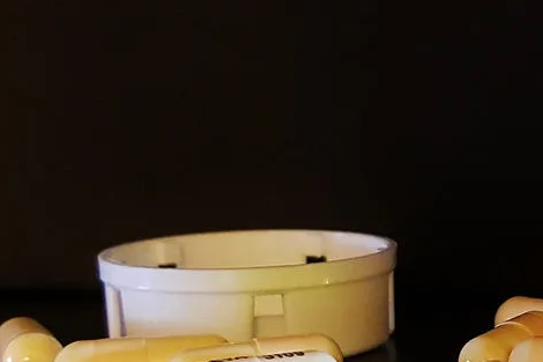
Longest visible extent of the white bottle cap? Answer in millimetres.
38 millimetres
